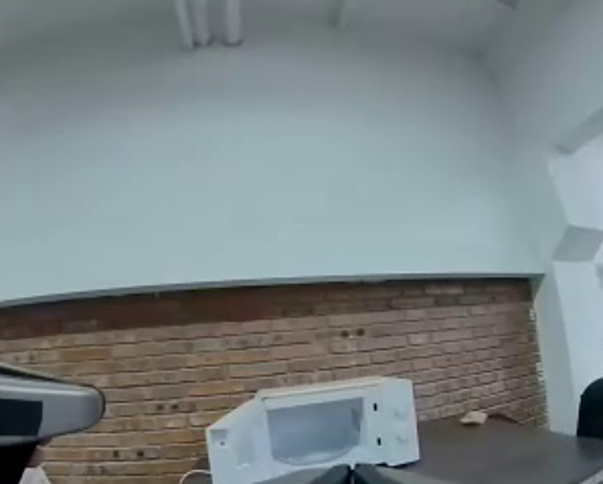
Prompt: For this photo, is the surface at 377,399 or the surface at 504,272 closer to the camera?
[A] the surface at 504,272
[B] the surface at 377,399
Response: B

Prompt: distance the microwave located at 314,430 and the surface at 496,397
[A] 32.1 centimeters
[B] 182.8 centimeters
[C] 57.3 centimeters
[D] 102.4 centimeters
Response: D

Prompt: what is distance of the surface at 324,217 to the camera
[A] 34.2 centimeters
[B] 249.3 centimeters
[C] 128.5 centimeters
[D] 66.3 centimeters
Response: C

